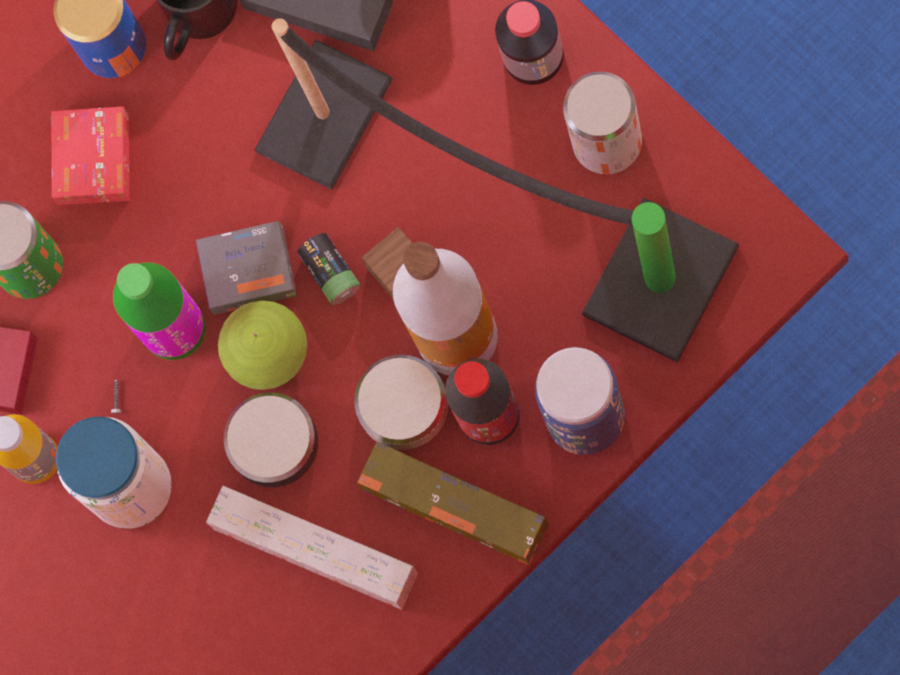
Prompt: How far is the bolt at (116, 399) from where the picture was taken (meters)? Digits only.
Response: 3.22

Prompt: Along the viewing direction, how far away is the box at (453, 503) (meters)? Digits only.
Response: 3.13

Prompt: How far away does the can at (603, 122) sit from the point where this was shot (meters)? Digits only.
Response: 3.11

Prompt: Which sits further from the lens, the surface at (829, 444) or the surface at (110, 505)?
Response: surface at (110, 505)

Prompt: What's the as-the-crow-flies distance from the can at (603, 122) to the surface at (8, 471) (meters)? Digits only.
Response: 0.64

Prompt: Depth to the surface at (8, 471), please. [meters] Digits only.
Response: 3.18

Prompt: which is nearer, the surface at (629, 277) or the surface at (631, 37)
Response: surface at (629, 277)

